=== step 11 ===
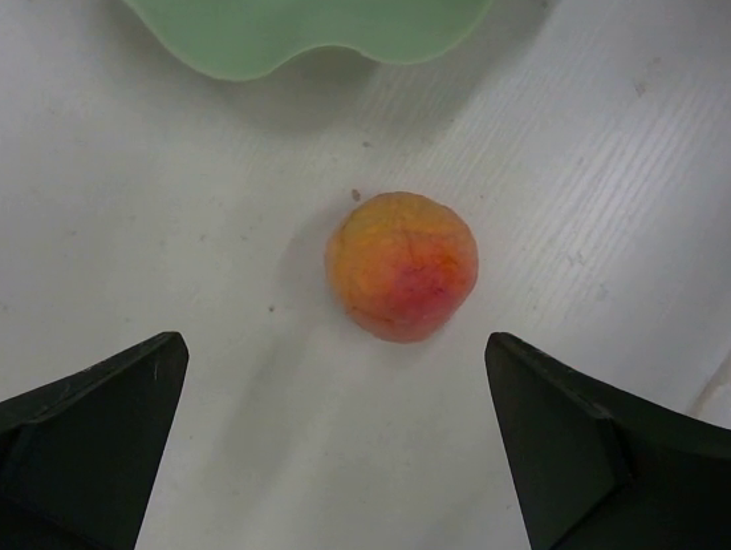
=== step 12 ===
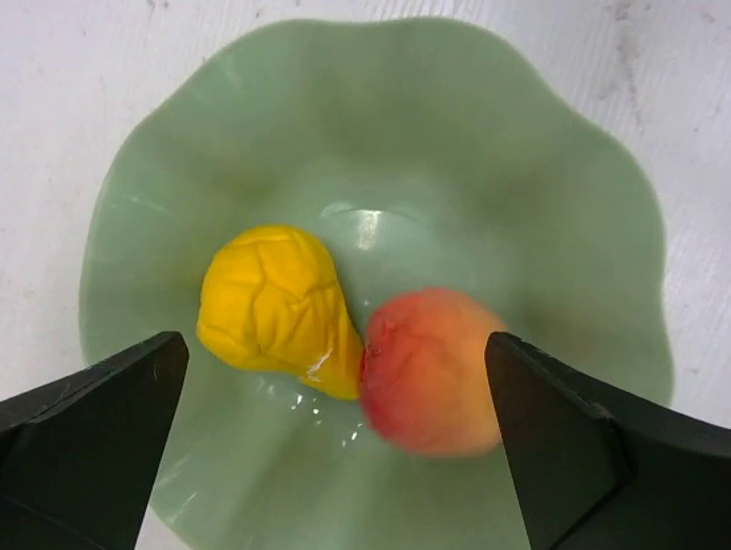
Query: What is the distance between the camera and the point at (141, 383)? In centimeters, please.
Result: 12.1 centimetres.
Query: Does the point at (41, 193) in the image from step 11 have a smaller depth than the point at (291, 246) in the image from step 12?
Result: No.
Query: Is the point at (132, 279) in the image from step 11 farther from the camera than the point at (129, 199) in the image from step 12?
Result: Yes.
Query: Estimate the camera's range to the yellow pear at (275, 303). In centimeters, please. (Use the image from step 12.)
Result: 19.8 centimetres.
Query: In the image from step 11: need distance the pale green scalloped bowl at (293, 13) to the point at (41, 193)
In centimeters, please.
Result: 15.0 centimetres.
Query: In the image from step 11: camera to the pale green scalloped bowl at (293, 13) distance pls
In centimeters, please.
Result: 20.4 centimetres.
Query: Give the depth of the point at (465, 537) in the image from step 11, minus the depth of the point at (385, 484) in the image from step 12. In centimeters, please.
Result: 4.5 centimetres.
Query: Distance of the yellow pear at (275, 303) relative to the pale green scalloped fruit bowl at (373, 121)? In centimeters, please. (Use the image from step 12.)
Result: 8.5 centimetres.
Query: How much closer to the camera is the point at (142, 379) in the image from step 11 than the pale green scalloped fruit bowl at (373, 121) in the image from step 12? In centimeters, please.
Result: 9.4 centimetres.
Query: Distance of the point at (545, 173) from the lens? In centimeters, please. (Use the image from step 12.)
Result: 19.4 centimetres.
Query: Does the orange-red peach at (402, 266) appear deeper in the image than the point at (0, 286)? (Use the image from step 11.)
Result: No.
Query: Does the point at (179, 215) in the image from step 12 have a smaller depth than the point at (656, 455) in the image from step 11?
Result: No.
